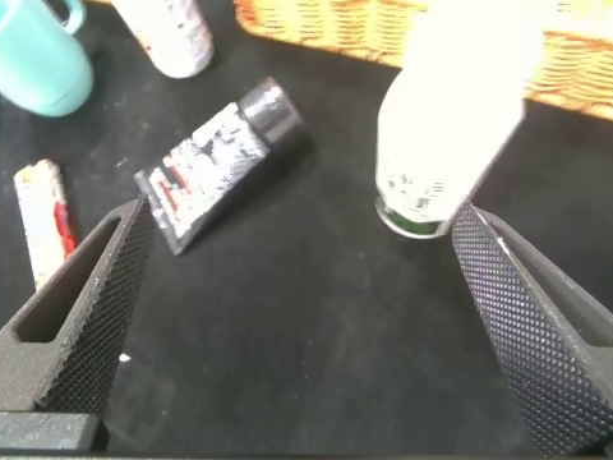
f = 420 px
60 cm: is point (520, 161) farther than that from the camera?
no
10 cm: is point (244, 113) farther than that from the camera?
yes
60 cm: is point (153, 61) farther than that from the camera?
no
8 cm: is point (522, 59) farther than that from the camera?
yes
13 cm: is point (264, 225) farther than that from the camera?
yes
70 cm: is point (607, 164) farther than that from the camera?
no
